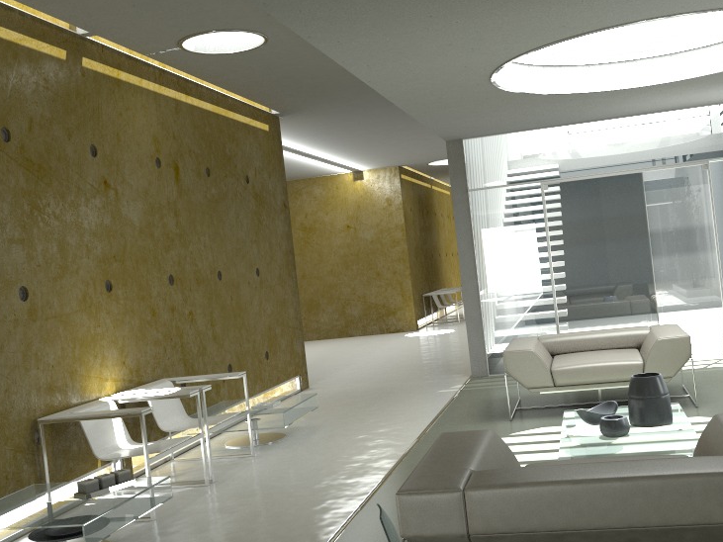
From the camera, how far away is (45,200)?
19.4ft

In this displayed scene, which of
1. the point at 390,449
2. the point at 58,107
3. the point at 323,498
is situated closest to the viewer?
the point at 323,498

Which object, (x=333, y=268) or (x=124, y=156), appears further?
(x=333, y=268)

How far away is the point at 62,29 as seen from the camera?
6301mm

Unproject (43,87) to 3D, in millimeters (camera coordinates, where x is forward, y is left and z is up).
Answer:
(6017, 2147, 1239)

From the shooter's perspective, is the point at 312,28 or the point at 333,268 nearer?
the point at 312,28

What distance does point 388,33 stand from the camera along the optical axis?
502cm

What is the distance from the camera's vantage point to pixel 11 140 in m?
5.63

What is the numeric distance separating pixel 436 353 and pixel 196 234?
5.64 metres

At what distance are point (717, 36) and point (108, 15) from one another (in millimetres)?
4841

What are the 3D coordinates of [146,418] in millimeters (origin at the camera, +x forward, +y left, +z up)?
(6883, 1658, -1144)

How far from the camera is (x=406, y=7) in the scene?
14.9 feet

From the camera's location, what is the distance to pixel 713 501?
9.35 feet

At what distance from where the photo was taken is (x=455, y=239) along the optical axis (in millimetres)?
23831

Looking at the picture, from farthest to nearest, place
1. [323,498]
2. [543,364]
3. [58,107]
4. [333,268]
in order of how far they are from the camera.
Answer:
[333,268] > [543,364] > [58,107] > [323,498]

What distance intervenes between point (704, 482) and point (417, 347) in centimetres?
1119

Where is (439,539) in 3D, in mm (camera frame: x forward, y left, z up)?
(3100, -277, -949)

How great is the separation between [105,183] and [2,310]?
62.2 inches

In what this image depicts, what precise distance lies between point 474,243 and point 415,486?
6.89 m

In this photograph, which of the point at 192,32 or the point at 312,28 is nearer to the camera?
the point at 312,28

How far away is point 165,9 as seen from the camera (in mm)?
6113

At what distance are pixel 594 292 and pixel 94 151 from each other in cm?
552

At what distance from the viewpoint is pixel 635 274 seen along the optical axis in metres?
9.41
